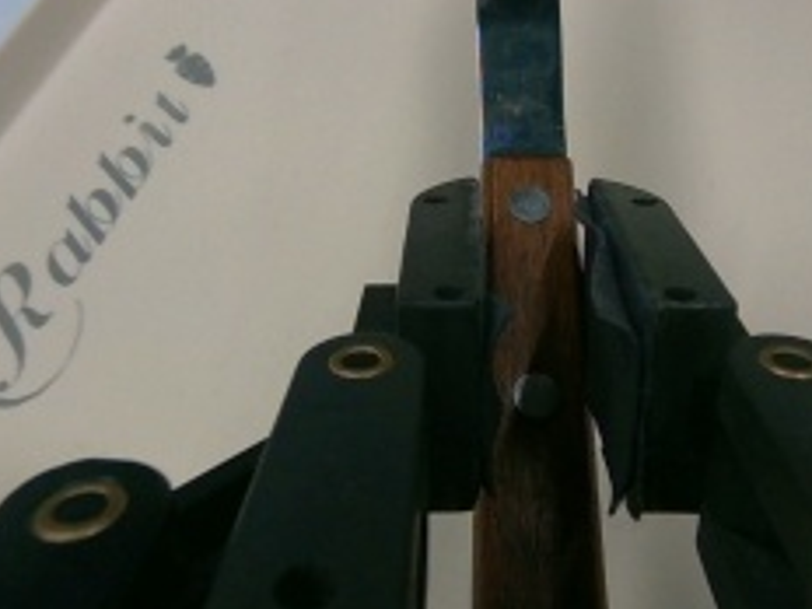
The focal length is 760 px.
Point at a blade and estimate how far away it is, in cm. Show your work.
Position in the image: (537, 68)
Edges: (477, 8), (558, 5)
Size in pixels = √((558 - 477)² + (8 - 5)²) = 81 px
Actual size ≈ 1.3 cm
Distance = focal length × actual size / size in pixels = 760 × 1.3 / 81 = 12.2 cm
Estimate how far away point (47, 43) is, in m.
0.209
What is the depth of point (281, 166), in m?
0.181
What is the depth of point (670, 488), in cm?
8.1
